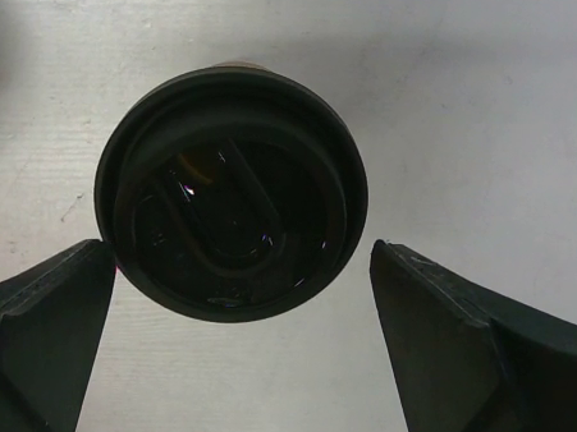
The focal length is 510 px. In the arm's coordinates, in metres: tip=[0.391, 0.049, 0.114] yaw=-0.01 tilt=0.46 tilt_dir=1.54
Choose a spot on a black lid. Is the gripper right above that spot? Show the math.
Black lid: pixel (233, 187)
Where the gripper would land: (233, 219)
Offset right in the image ≈ 0.000 m
Offset up in the image ≈ 0.011 m
Image right, in the arm's axes = (cos(yaw), sin(yaw)) = (cos(-0.01), sin(-0.01)) = (1.000, -0.010)
Image up, in the arm's axes = (-sin(yaw), cos(yaw)) = (0.010, 1.000)
Move = offset right · image right + offset up · image up = 0.000 · (1.000, -0.010) + 0.011 · (0.010, 1.000) = (0.000, 0.011) m
New position = tip + move = (0.391, 0.049) + (0.000, 0.011) = (0.391, 0.060) m
Length of the move = √(0.000² + 0.011²) = 0.011 m
Lined up (within 0.02 m)? 0.011 < 0.02, so yes
